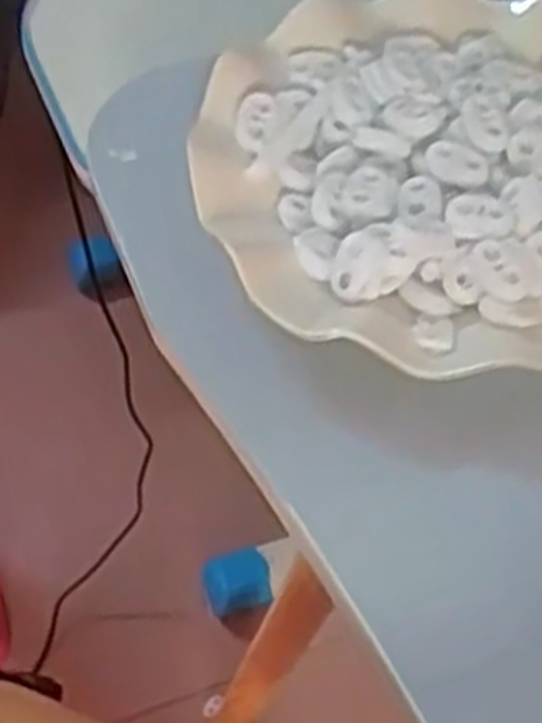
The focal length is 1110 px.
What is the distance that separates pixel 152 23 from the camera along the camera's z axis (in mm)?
684

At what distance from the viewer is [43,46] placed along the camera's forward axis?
0.628 m

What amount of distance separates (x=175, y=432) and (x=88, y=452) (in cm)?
18.0

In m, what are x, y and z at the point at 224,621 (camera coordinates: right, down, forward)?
(-0.047, 0.264, 1.119)

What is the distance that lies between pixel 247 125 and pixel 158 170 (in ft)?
0.119

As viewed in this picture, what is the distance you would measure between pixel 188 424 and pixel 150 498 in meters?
0.086

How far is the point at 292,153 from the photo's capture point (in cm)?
39.1

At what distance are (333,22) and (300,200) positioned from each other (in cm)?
8.4

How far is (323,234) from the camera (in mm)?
370

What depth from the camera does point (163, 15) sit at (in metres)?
0.688

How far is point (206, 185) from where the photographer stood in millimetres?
376

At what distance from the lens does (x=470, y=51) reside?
418 mm

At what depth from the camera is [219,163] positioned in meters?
0.383

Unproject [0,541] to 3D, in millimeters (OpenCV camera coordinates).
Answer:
(-244, 165, 1037)

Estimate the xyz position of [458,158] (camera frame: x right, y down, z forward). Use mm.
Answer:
(63, -66, 374)

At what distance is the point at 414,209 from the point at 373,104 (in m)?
0.052

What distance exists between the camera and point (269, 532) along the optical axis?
1141 millimetres
